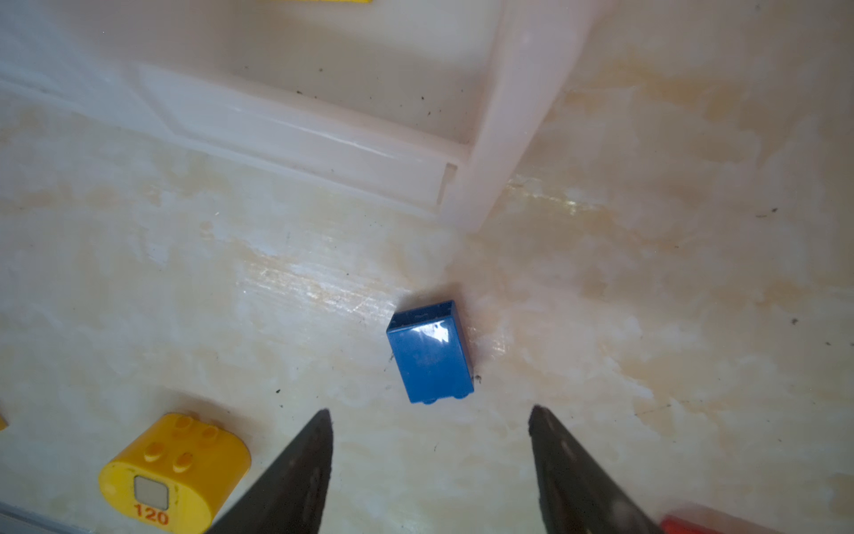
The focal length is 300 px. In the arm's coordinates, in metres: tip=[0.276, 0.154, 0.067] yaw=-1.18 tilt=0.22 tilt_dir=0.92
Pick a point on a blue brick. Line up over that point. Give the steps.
Blue brick: pixel (425, 334)
Spot straight below the gripper: (437, 349)
Offset right in the picture: about -0.006 m
Offset up in the picture: about 0.007 m
Picture right, in the arm's axes = (cos(yaw), sin(yaw)) = (cos(-1.18), sin(-1.18)) = (0.381, -0.925)
Picture up, in the arm's axes = (-sin(yaw), cos(yaw)) = (0.925, 0.381)
Move = offset right * picture right + offset up * picture up = -0.006 * (0.381, -0.925) + 0.007 * (0.925, 0.381) = (0.004, 0.008) m
Goal = tip + move = (0.276, 0.154) + (0.004, 0.008) = (0.280, 0.162) m
Length of the move = sqrt(0.004^2 + 0.008^2) = 0.009 m
Lined up to begin with (within 0.02 m)? 0.009 < 0.02, so yes
